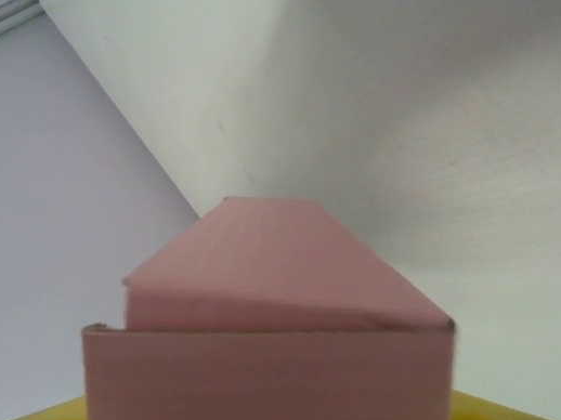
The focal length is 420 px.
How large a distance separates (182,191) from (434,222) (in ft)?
1.77

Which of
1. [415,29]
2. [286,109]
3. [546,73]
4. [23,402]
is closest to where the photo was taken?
[546,73]

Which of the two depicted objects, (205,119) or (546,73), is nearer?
(546,73)

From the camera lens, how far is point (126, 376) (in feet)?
0.16

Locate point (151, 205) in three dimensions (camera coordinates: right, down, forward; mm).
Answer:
(-213, -8, 687)

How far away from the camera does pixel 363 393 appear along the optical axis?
0.165 feet

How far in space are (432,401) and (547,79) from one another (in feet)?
0.36

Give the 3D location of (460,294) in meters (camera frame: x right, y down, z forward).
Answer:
(0.097, 0.046, 0.231)

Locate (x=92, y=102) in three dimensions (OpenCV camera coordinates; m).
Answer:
(-0.313, -0.180, 0.691)

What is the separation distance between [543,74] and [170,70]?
318 mm

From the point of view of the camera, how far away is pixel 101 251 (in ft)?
2.13

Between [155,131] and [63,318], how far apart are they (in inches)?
12.53

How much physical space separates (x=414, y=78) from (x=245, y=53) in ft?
0.40

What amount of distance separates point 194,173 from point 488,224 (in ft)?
1.42

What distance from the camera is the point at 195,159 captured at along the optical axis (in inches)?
19.81

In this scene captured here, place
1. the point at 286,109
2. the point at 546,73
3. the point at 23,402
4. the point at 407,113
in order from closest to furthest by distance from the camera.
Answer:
the point at 546,73 → the point at 407,113 → the point at 286,109 → the point at 23,402

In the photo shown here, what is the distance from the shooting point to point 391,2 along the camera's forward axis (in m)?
0.15

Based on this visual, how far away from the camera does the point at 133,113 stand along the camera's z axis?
62.6 centimetres

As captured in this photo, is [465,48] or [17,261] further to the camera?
[17,261]

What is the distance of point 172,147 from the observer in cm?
56.8

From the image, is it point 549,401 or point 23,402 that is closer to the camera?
point 549,401

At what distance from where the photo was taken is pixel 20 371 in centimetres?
59.1

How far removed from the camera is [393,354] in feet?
0.17
